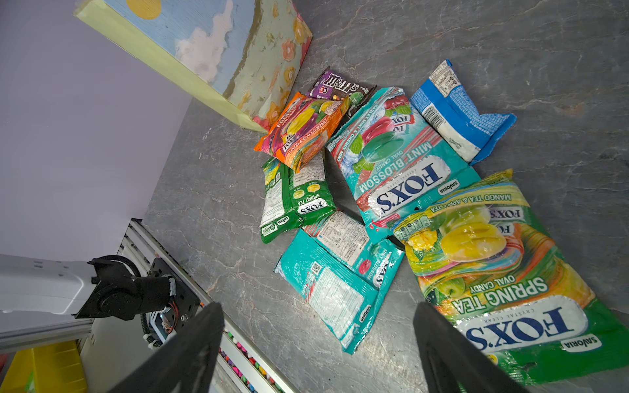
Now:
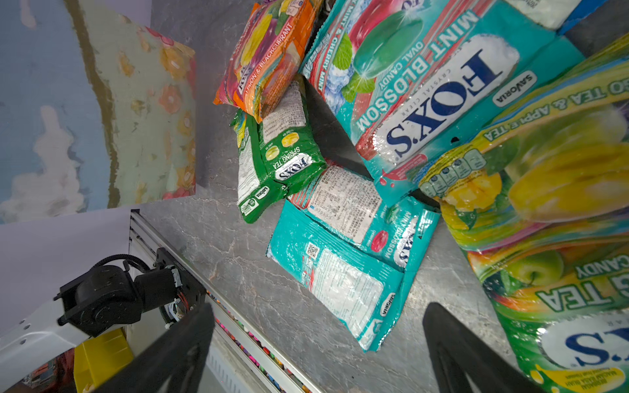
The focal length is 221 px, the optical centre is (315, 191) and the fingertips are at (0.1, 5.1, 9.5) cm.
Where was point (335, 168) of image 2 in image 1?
[340, 213]
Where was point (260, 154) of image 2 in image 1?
[288, 193]
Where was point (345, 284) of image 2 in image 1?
[337, 295]
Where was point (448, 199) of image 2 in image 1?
[409, 242]
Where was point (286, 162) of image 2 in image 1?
[307, 202]
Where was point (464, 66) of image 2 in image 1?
[423, 169]
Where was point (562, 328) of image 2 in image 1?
[464, 325]
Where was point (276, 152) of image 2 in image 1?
[301, 194]
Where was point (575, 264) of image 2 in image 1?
[469, 285]
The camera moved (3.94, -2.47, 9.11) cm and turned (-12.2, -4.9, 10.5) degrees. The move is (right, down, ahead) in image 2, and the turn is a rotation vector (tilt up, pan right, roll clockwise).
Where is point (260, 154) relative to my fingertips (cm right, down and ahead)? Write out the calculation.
In image 1: (288, 193)
Lens distortion: small
With the camera's turn undone = (288, 193) rotated by (12.2, 4.9, -10.5) degrees = (303, 149)
Disparity in x = 303 - 260 = 43 px
Pixels from centre = 303 - 315 = -12 px
Depth = (focal length * move right - pixels from centre * move ahead) / disparity = (221 * 3.94 - (-12) * 9.11) / 43 = (870.74 - (-109.32)) / 43 = 980.06 / 43 = 22.8 cm
Right of the camera ~ -5.8 cm
Down from the camera ~ -3.6 cm
From the fingertips = (right, down, depth) - fingertips = (-5.8, -3.6, 22.8) - (0.1, 5.1, 9.5) = (-5.9, -8.7, 13.3) cm
Between the fingers? no
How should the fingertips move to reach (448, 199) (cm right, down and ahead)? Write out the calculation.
In image 1: (409, 242)
Lens distortion: small, but non-square pixels can throw off triangulation
Depth by eye ~ 14.3 cm
Right of the camera = (x - centre x) * depth / focal length = (448 - 315) * 14.3 / 221 = 8.6 cm
Down from the camera = (y - centre y) * depth / focal length = (199 - 191) * 14.3 / 221 = 0.5 cm
From the fingertips = (right, down, depth) - fingertips = (8.6, 0.5, 14.3) - (0.1, 5.1, 9.5) = (8.5, -4.6, 4.8) cm
Between the fingers? no
